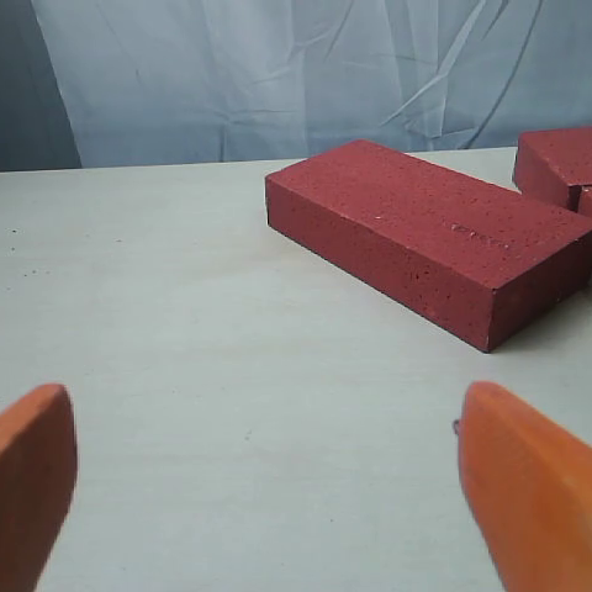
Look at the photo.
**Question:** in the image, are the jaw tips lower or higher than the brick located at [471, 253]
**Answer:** Lower

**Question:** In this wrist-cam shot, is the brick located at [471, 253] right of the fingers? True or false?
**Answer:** True

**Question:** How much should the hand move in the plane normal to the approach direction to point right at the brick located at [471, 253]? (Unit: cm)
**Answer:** Right: 14.0 cm and down: 6.1 cm

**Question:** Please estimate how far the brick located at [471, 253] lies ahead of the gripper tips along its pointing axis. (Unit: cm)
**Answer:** 28.2 cm

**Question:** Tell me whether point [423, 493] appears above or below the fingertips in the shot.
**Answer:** Below

